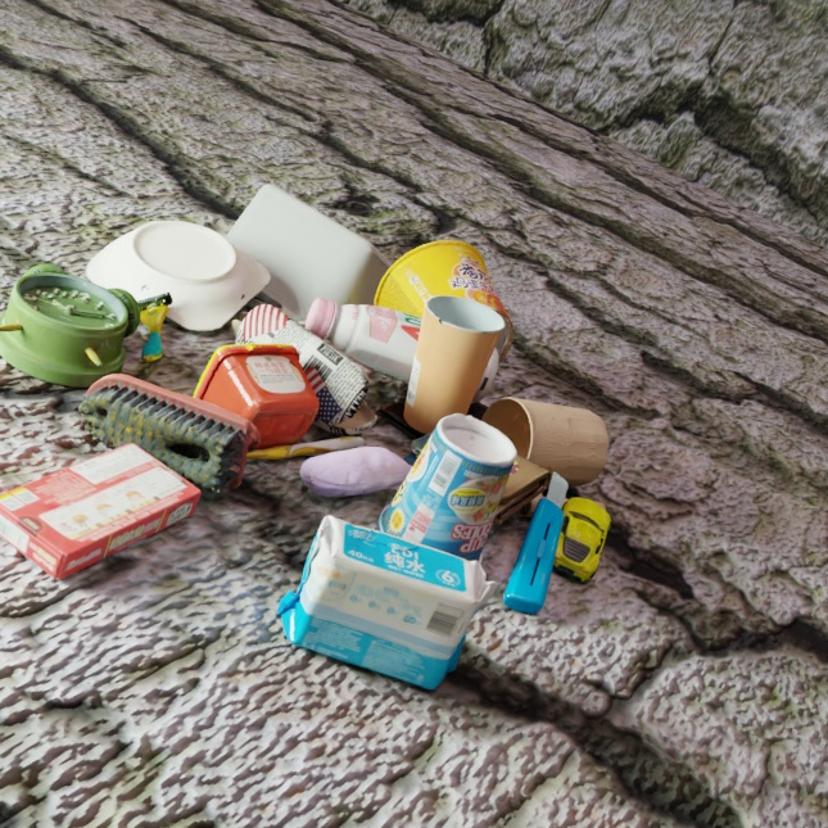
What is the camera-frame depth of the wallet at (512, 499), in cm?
108.4
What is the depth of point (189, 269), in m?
1.223
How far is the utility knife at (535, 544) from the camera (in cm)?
103.9
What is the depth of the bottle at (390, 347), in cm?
119.8
